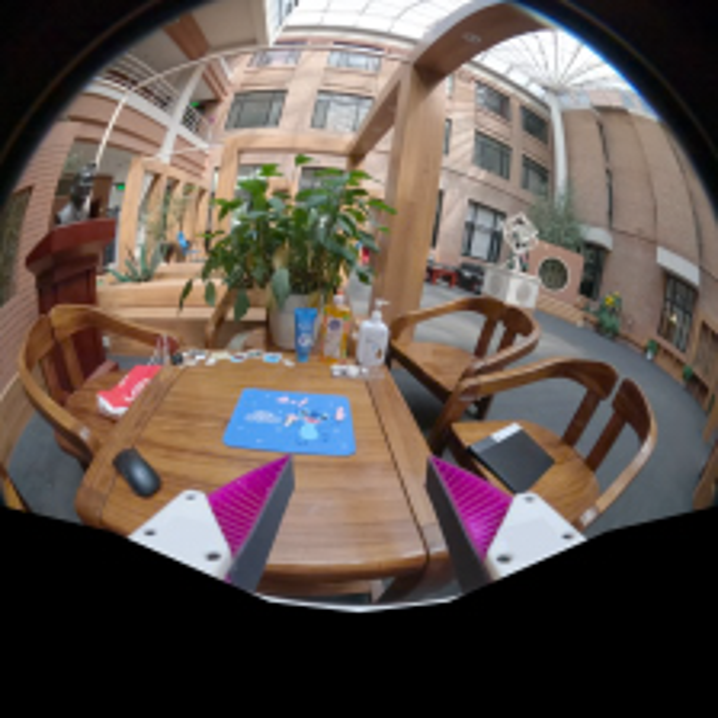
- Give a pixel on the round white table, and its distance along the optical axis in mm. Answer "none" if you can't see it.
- none
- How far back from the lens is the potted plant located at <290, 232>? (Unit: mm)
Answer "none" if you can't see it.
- Approximately 1129mm
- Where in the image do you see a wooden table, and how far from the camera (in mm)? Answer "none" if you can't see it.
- <322, 482>, 430mm
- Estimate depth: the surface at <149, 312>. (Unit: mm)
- Approximately 1676mm
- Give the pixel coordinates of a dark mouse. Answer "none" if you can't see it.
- <136, 472>
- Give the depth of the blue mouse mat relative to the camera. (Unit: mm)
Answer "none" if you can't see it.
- Approximately 566mm
